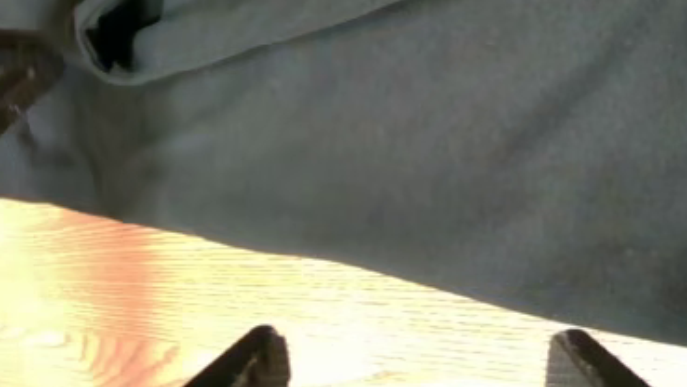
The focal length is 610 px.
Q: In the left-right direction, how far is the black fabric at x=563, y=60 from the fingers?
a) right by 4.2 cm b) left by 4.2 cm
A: a)
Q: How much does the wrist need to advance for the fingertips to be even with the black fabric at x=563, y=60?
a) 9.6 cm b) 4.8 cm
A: a)
